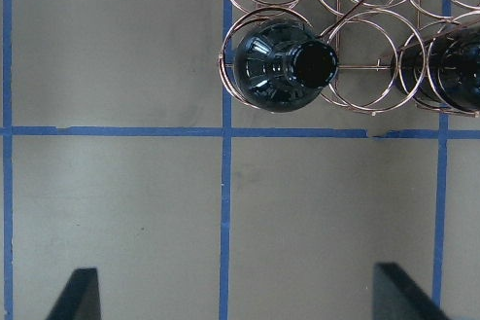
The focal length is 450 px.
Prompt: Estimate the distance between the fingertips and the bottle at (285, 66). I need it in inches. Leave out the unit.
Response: 5.0

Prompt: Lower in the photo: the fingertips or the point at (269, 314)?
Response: the point at (269, 314)

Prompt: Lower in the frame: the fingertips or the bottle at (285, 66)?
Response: the fingertips

